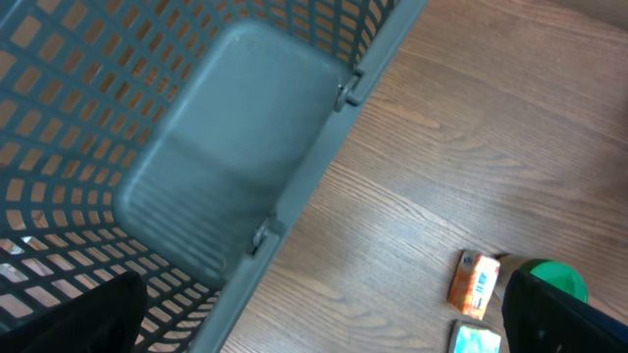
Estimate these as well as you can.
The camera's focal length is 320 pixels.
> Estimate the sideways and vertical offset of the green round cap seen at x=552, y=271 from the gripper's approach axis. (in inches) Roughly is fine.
10 in to the right, 7 in down
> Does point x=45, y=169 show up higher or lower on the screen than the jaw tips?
Higher
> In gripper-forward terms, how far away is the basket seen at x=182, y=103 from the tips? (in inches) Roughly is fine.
Around 15 in
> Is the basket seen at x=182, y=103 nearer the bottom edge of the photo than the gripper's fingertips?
No
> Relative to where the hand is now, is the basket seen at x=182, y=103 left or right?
Left
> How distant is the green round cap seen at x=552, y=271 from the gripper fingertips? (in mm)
Around 373 mm
